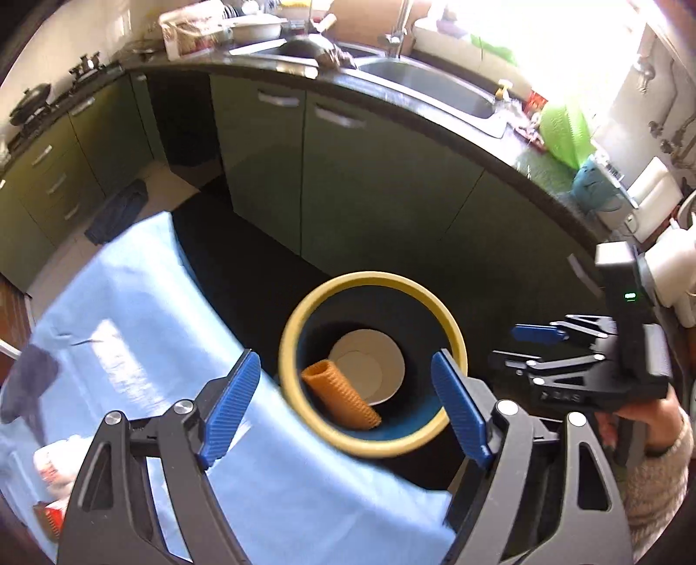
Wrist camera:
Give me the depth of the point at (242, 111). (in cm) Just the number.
60.9
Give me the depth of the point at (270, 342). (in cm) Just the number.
90.4
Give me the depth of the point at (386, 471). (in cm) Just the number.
25.0
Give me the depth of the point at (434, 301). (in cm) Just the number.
34.8
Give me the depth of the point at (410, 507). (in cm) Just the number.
19.3
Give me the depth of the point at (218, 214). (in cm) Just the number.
114.0
